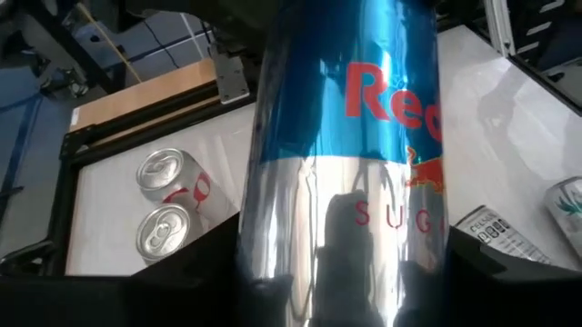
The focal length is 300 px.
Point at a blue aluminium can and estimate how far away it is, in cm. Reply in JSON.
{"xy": [344, 225], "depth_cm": 6.0}
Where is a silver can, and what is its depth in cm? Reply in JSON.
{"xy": [562, 199], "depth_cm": 29.9}
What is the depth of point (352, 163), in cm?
6.3
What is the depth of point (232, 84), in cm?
51.4
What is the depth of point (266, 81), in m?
0.080
